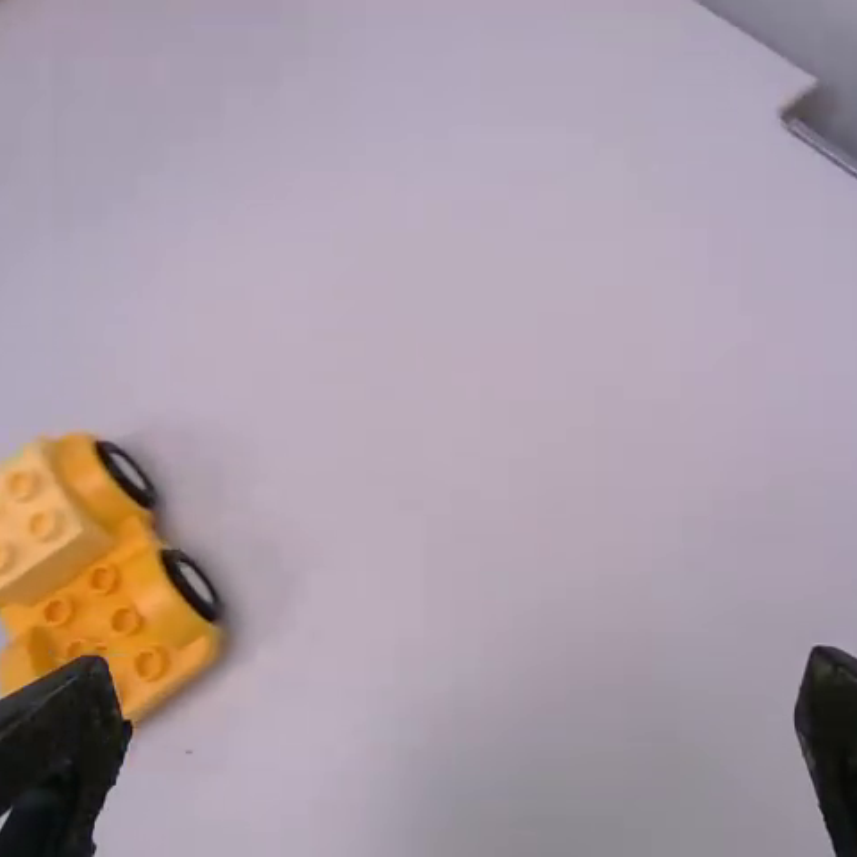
Answer true or false: in the wrist camera view, the gripper is to the left of the paler block at (29, 522).
false
Bucketing x into two bins where bin 0 is the left half, which does the paler block at (29, 522) fall in, column 1 or column 0?
column 0
